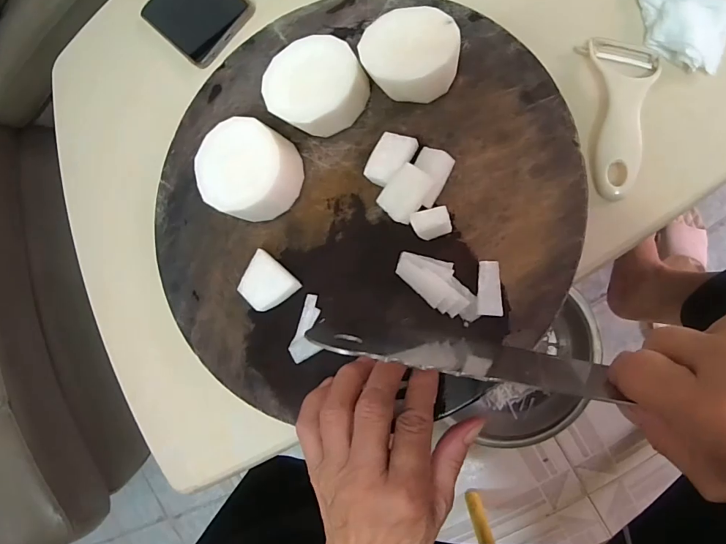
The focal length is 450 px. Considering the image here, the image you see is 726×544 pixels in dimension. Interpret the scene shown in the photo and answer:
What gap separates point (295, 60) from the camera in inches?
10.10

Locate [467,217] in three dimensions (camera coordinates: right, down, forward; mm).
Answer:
(61, -33, 259)

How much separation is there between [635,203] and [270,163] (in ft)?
0.78

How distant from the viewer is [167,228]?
32.9 cm

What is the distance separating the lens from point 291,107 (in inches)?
10.17

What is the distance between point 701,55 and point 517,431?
2.097ft

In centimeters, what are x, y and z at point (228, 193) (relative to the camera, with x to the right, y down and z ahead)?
(-8.4, -4.7, 26.7)

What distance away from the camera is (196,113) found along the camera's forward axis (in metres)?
0.33

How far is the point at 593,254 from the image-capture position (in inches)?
10.59

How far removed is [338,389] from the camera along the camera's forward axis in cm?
24.1

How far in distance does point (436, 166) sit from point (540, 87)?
0.09m

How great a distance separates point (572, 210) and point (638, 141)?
3.18 inches

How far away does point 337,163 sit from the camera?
0.29m

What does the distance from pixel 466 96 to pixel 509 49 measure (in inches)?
1.74

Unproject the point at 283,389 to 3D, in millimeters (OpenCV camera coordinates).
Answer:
(-54, 76, 287)

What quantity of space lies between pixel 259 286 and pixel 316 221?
0.184 feet

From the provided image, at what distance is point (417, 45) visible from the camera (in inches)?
9.07

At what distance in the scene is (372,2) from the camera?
28.7 cm
